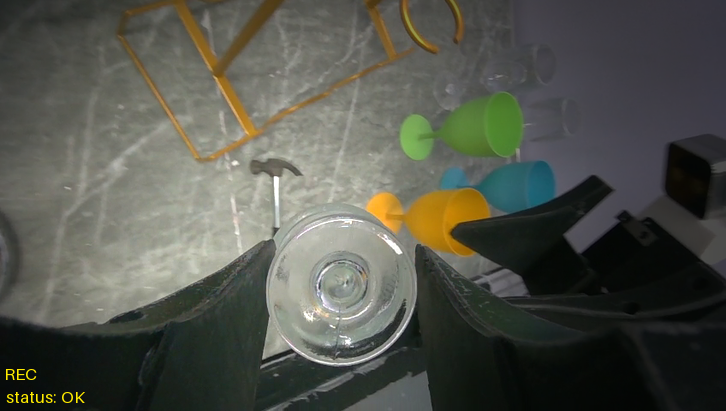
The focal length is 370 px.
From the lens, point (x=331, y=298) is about 5.4 inches away.
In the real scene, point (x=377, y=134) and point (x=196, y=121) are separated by 10.2 inches, point to point.
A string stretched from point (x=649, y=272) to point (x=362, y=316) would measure 7.6 inches.
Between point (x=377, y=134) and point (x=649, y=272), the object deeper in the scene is point (x=377, y=134).
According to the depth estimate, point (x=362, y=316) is 5.4 inches from the camera.
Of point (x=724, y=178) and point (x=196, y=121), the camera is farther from point (x=196, y=121).
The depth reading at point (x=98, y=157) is 14.5 inches.
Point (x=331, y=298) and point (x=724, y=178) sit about 9.3 inches from each other.
